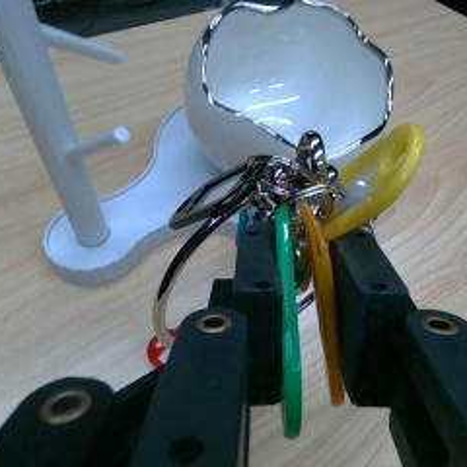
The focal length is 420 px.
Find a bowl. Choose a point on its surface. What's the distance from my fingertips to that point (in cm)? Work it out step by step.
Where the fingertips would meet: pixel (296, 261), depth ≈ 11.4 cm
Bowl: pixel (290, 72), depth ≈ 33.0 cm
Ahead = object depth - fingertip depth = 33.0 - 11.4 = 21.6 cm
Right of the fingertips ≈ 1.4 cm
Down from the fingertips ≈ -13.3 cm
Straight-line distance = √(ahead² + right² + down²) = √(21.6² + 1.4² + (-13.3)²) = 25.4 cm
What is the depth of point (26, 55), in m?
0.169
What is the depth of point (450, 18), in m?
0.533
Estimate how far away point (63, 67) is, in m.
0.401
